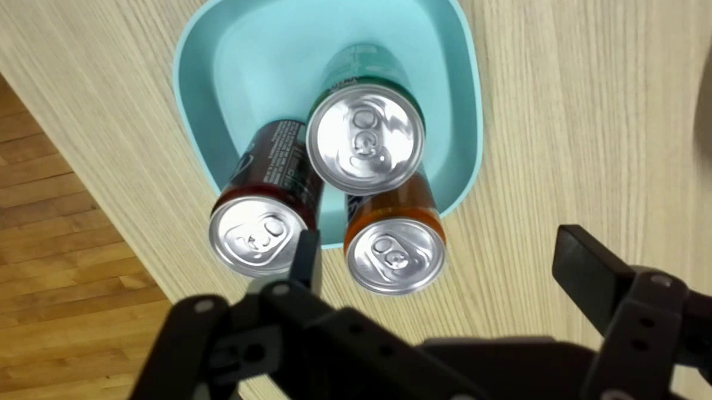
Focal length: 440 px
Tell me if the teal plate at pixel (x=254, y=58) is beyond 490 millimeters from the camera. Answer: no
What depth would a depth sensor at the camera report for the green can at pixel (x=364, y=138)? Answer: 197 millimeters
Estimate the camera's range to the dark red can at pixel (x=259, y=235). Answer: 219 millimeters
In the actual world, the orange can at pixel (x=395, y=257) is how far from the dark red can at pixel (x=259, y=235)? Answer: 71 millimeters
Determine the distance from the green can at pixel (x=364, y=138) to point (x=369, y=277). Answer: 79 millimeters
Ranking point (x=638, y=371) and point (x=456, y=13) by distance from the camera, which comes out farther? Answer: point (x=456, y=13)
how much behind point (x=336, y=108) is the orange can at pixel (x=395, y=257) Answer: 38 millimeters
